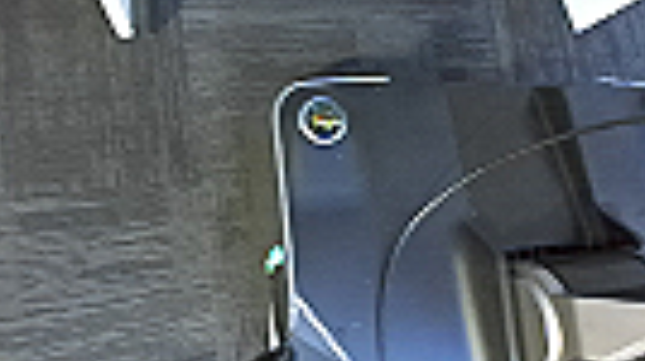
Give me the depth of the point at (84, 329).
A: 25.7 in
B: 43.2 in
=> A
Using depth, how far is the point at (243, 300) from the point at (84, 329)?
A: 20.0 in
B: 4.1 in
C: 9.1 in
D: 43.9 in
=> C
The point at (243, 300) or the point at (478, 247): which one is farther away from the camera?
A: the point at (243, 300)
B: the point at (478, 247)
=> A
The point at (551, 36) — depth?
A: 37.1 in
B: 70.5 in
=> A
Estimate depth: the point at (84, 291).
A: 44.6 in
B: 131.7 in
C: 76.6 in
D: 26.0 in
=> D
